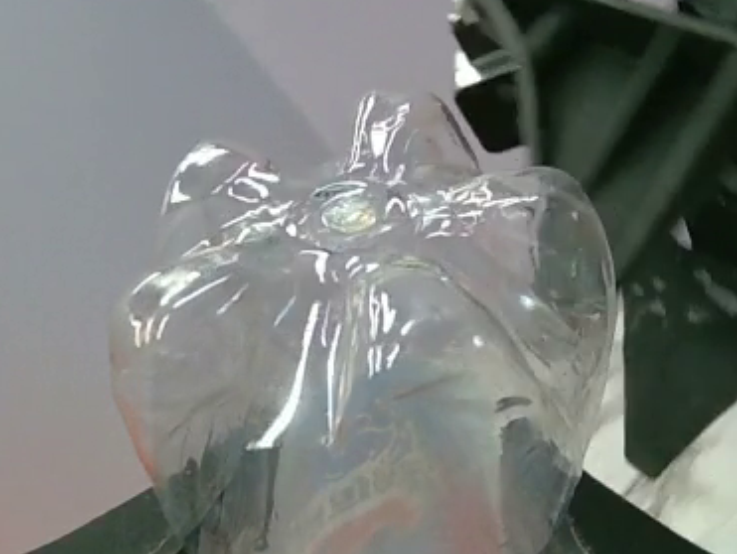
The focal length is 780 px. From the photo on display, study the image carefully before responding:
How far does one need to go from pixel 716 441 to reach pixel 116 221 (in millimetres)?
577

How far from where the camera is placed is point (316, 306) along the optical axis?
0.090 meters

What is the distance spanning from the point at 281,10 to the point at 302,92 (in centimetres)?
10.2

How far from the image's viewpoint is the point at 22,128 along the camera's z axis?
29.53 inches

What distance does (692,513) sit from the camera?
528 millimetres

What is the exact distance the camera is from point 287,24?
908 mm

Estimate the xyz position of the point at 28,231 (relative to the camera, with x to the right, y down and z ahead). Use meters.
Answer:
(-0.304, -0.040, 0.727)

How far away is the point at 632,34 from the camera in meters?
0.195

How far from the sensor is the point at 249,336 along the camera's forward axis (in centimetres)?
9.1

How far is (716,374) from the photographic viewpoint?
24.1 centimetres

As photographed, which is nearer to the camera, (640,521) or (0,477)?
(640,521)

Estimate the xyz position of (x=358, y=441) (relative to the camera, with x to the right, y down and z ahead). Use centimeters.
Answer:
(-0.1, 1.8, 8.5)

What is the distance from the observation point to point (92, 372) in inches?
28.52

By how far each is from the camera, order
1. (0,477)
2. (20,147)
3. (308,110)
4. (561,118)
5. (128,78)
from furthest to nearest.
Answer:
(308,110) > (128,78) > (20,147) > (0,477) > (561,118)

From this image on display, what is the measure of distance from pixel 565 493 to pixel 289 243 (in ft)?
0.153

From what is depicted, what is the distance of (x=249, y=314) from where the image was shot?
0.091 metres

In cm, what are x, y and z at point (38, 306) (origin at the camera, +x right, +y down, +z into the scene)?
(-29.2, 2.8, 71.4)

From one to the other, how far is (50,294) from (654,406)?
0.609 meters

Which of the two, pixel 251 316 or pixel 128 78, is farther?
pixel 128 78

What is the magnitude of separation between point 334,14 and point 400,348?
2.727 feet

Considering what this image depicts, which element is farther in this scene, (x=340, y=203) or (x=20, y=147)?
(x=20, y=147)

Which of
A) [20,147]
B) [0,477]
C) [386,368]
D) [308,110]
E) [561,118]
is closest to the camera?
[386,368]

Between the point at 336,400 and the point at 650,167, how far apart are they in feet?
0.397
